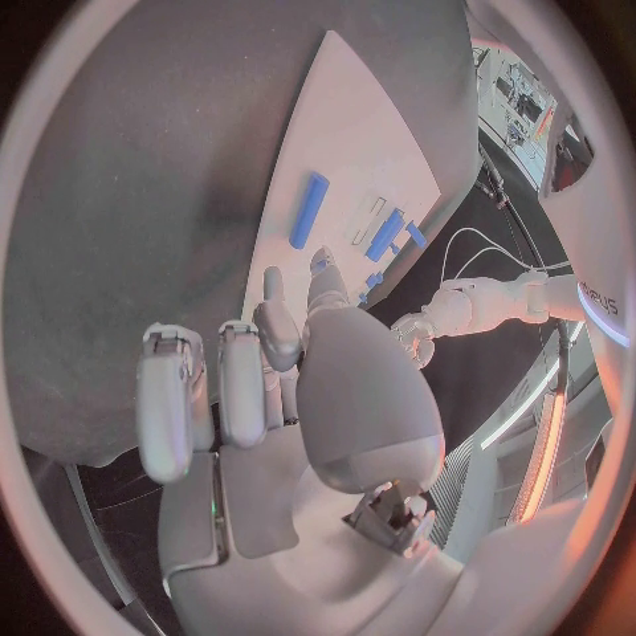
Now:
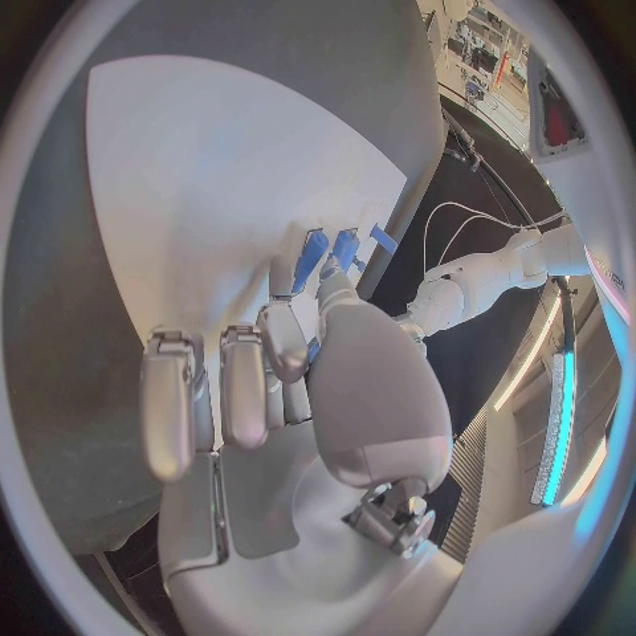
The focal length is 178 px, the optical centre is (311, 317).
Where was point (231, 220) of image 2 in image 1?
[348, 166]
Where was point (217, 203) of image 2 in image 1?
[347, 152]
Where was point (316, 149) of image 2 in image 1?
[396, 147]
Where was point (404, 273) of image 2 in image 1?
[422, 281]
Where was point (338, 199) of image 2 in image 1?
[396, 186]
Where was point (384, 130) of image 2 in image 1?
[434, 149]
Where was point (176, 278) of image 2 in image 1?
[310, 182]
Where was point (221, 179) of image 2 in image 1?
[354, 140]
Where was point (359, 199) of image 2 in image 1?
[407, 193]
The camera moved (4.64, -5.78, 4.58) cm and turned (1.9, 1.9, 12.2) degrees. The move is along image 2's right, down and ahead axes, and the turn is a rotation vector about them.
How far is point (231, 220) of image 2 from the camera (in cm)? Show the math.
In image 1: (348, 166)
Lens distortion: too large to triangulate
Depth by eye ≈ 8.2 cm
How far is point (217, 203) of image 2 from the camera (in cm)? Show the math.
In image 1: (347, 152)
Lens distortion: too large to triangulate
Depth by eye ≈ 7.1 cm
